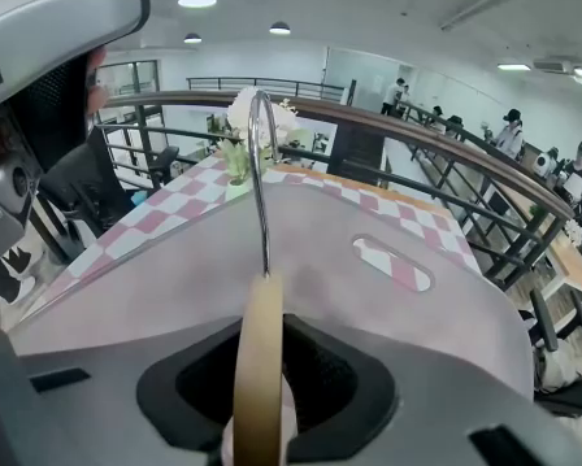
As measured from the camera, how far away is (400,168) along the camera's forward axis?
11.188ft

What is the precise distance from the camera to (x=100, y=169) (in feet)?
1.437

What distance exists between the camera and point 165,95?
0.802m

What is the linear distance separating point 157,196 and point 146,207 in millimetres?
55

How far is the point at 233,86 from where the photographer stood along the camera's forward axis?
5.053 m

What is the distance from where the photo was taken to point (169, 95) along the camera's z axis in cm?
79.8

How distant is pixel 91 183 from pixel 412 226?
1.091m

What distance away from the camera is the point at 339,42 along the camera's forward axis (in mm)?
3699

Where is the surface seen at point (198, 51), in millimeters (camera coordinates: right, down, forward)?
(-2770, -5650, 4212)

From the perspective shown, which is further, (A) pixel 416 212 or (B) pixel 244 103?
(A) pixel 416 212

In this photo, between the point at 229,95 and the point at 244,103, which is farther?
the point at 229,95

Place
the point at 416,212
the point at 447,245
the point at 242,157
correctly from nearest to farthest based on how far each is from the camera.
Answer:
the point at 242,157, the point at 447,245, the point at 416,212

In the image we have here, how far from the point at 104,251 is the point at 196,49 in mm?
7294

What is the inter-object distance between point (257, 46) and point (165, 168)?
19.636ft

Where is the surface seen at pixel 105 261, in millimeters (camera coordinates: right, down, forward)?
(-409, 72, 328)

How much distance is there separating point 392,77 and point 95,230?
706.1cm

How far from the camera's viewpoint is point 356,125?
27.01 inches

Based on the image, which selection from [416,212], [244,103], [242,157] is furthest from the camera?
[416,212]

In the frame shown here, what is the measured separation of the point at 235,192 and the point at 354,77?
643.5cm

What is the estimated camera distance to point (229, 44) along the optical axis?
407.4cm

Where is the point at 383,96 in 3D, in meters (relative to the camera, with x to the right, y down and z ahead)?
(2.906, -4.045, 4.910)

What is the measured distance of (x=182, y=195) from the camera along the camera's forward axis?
21.05 inches
